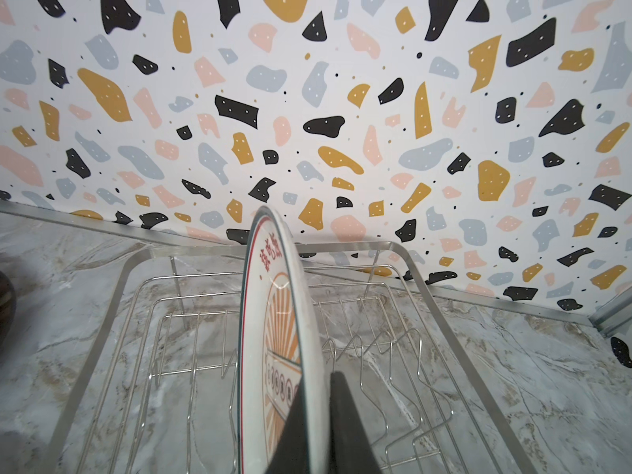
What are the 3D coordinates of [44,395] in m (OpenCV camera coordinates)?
(-0.265, 0.145, 0.266)

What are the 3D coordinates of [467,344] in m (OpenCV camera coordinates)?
(0.221, 0.147, 0.382)

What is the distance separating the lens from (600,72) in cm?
26.7

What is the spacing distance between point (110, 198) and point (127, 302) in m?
0.18

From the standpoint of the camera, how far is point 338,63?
288 mm

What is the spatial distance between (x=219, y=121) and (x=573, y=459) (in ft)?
1.85

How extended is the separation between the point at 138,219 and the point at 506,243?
0.60m

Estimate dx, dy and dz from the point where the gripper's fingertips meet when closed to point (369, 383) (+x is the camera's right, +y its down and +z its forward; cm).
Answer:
(6.4, 11.7, 22.7)

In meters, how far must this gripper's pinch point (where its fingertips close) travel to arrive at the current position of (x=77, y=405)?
0.19

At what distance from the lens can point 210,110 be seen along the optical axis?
1.087ft

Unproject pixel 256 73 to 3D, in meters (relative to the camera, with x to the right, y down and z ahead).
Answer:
(-0.068, -0.174, 0.302)

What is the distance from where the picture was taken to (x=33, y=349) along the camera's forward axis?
0.29 metres

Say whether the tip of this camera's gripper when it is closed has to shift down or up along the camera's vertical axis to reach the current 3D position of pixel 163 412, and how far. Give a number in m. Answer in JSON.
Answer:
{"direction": "down", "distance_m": 0.114}

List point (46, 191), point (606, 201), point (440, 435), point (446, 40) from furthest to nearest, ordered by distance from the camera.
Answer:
1. point (46, 191)
2. point (606, 201)
3. point (440, 435)
4. point (446, 40)

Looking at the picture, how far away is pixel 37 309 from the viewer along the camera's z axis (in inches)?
12.62

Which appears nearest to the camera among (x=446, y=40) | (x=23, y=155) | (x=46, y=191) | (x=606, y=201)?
(x=446, y=40)

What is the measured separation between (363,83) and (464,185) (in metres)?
0.19

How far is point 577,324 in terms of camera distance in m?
0.45

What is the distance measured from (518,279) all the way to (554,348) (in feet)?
0.35

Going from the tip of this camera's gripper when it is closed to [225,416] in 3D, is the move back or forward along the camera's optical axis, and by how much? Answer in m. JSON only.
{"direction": "forward", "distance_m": 0.182}

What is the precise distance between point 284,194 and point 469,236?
294 millimetres

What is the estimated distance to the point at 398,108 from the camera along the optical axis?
31.0cm

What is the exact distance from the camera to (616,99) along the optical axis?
280mm

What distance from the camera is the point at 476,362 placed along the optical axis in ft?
1.20

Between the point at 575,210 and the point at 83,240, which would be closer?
the point at 575,210

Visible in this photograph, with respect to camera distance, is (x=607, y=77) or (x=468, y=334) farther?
(x=468, y=334)
